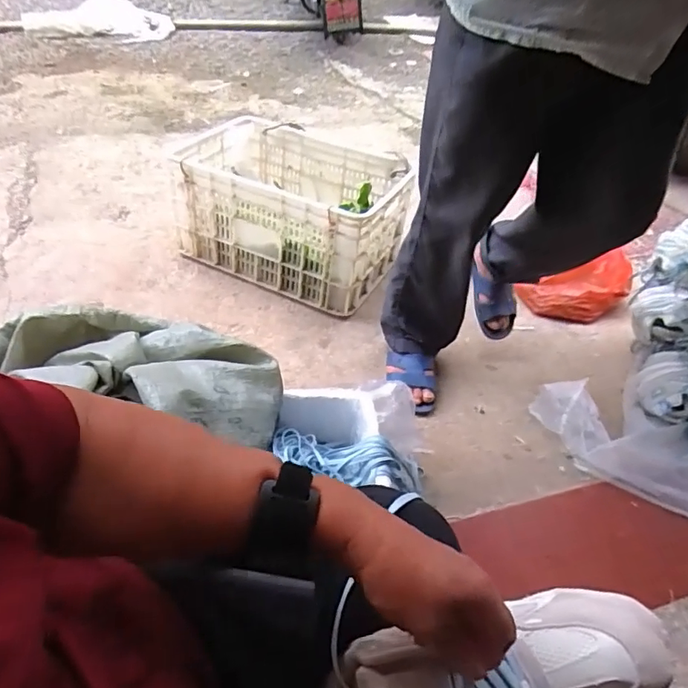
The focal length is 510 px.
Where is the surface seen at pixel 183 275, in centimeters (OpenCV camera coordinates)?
(-47.4, -20.2, 145.9)

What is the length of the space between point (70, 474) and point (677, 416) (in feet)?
3.99

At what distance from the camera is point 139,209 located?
1.72 m

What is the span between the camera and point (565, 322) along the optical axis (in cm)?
141.9

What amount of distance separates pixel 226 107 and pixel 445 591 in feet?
8.86

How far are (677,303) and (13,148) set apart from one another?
7.630ft

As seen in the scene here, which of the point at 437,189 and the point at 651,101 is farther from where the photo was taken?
the point at 437,189

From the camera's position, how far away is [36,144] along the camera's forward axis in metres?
2.08

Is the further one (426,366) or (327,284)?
(327,284)

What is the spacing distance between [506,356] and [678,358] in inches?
13.73

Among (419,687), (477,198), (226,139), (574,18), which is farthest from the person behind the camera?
(226,139)

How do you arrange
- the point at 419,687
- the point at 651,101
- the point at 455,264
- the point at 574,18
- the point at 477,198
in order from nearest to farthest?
the point at 419,687 → the point at 574,18 → the point at 651,101 → the point at 477,198 → the point at 455,264

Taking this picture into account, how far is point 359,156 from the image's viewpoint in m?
1.46

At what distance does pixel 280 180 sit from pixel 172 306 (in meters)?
0.59

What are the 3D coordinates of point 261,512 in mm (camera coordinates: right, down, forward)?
(-50, 101, 305)

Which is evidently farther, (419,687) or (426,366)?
(426,366)

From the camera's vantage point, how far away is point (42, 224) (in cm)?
158.8

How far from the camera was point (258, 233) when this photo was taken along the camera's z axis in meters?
1.34

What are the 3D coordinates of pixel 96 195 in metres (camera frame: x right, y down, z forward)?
(-0.872, -0.523, 1.718)

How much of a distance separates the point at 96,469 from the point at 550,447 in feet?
3.25

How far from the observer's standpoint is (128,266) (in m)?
1.49

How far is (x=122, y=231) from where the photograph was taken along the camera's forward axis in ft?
5.28

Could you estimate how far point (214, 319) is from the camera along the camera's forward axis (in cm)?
131.5
